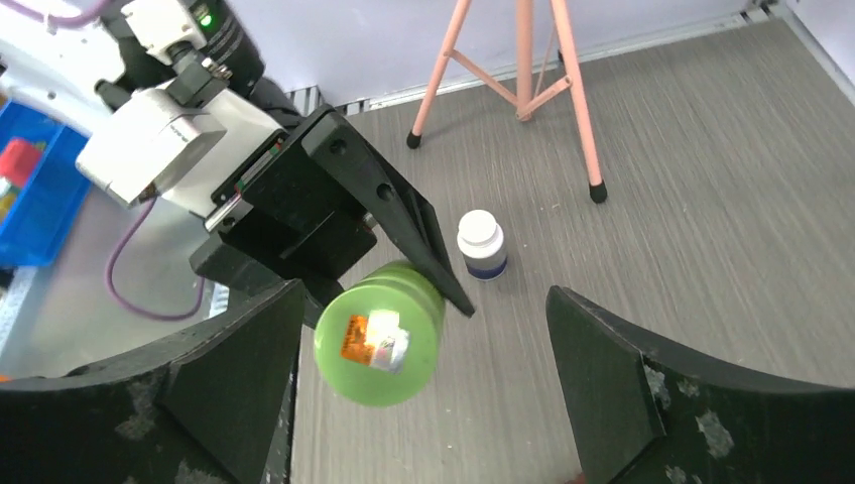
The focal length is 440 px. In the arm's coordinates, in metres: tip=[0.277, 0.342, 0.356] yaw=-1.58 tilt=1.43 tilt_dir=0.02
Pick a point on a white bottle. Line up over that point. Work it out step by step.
White bottle: at (479, 232)
Where the gripper would land: (435, 322)
Offset right in the image: about 0.008 m
Offset up in the image: about 0.180 m
Image right, in the arm's axes = (cos(yaw), sin(yaw)) = (cos(-1.58), sin(-1.58)) = (-0.009, -1.000)
Image up, in the arm's axes = (-sin(yaw), cos(yaw)) = (1.000, -0.009)
Move = offset right * image right + offset up * image up = 0.008 * (-0.009, -1.000) + 0.180 * (1.000, -0.009) = (0.180, -0.010) m
Target = tip + move = (0.277, 0.342) + (0.180, -0.010) = (0.457, 0.332) m
Distance to move = sqrt(0.180^2 + (-0.010)^2) = 0.180 m
Lined up already (within 0.02 m)? 0.180 >= 0.02, so no
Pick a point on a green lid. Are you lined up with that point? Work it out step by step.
Green lid: at (378, 332)
Where the gripper would land: (435, 322)
Offset right in the image: about -0.022 m
Offset up in the image: about -0.004 m
Image right, in the arm's axes = (cos(yaw), sin(yaw)) = (cos(-1.58), sin(-1.58)) = (-0.009, -1.000)
Image up, in the arm's axes = (-sin(yaw), cos(yaw)) = (1.000, -0.009)
Move = offset right * image right + offset up * image up = -0.022 * (-0.009, -1.000) + (-0.004) * (1.000, -0.009) = (-0.004, 0.022) m
Target = tip + move = (0.277, 0.342) + (-0.004, 0.022) = (0.273, 0.364) m
Distance to move = sqrt((-0.004)^2 + 0.022^2) = 0.022 m
Lined up (within 0.02 m)? 0.022 >= 0.02, so no
